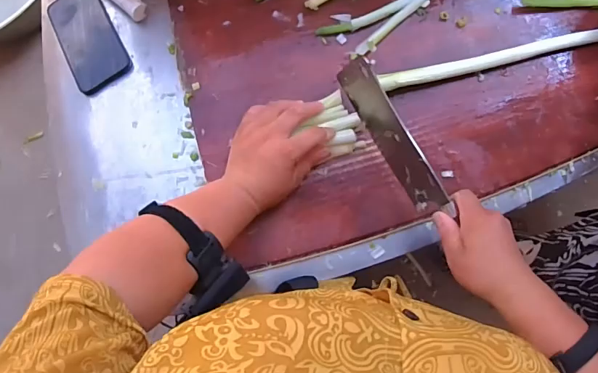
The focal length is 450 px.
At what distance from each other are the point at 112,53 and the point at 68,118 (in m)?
0.10

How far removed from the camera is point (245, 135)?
0.46 m

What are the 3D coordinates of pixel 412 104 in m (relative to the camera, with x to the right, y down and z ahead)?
(0.137, -0.095, 0.517)

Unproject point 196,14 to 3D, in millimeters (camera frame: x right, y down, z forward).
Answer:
(-132, -218, 526)

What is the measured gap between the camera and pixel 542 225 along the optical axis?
4.162 ft

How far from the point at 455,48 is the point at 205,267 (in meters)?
0.40

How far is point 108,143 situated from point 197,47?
162 mm

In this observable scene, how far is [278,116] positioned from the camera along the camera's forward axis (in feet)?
1.50

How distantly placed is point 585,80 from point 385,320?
1.600 ft

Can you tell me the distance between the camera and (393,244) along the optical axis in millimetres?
502

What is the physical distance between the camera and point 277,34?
0.52m

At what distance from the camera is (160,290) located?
327 millimetres

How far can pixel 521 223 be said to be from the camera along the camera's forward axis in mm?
1297

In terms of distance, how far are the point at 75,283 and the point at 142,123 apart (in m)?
0.28

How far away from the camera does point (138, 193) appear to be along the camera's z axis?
49.6cm

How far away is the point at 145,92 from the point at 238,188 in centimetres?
19.6

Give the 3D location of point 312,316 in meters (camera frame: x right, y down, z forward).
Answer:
(0.008, 0.073, 0.240)

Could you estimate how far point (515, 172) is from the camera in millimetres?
499
